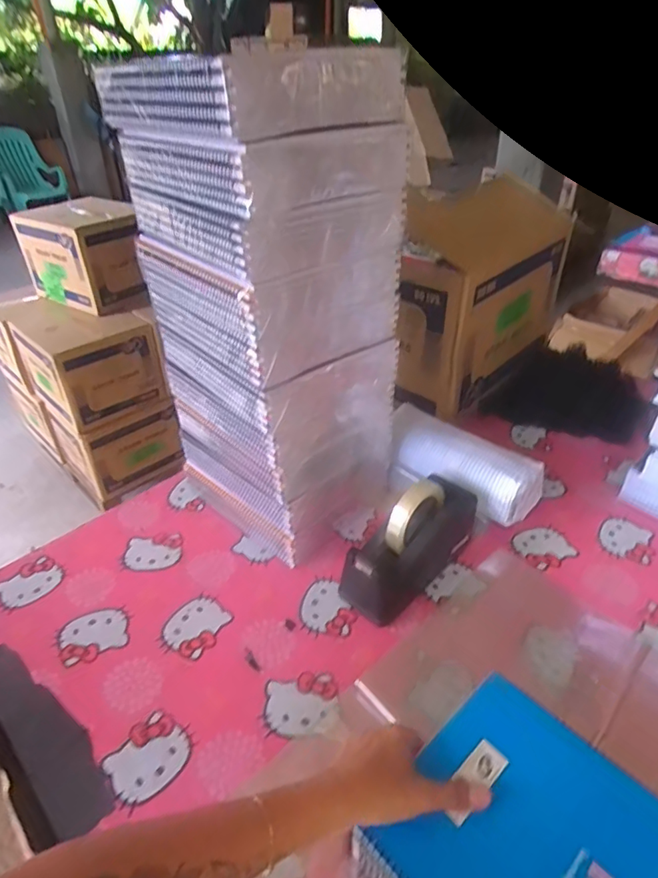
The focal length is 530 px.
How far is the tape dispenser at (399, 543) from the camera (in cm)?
68.8
